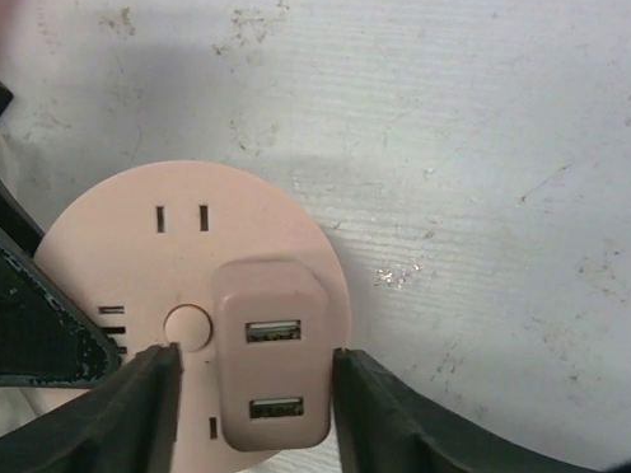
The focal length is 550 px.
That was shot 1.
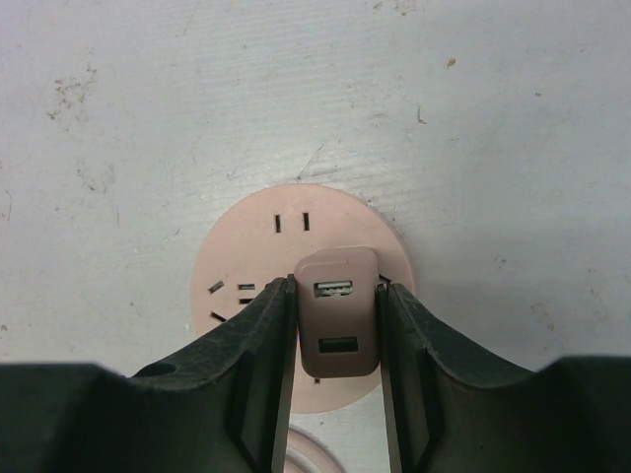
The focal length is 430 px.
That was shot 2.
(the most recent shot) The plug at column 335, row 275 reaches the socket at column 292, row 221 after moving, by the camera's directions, 1 inch left, 1 inch up and 2 inches forward.
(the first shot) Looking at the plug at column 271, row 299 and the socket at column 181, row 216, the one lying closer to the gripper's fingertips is the plug.
